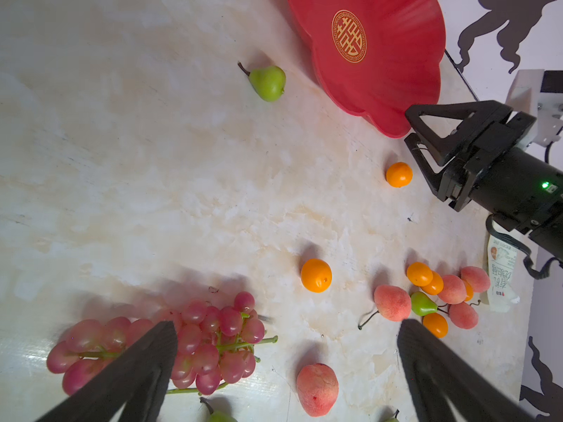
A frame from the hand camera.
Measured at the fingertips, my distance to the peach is 0.185 m.
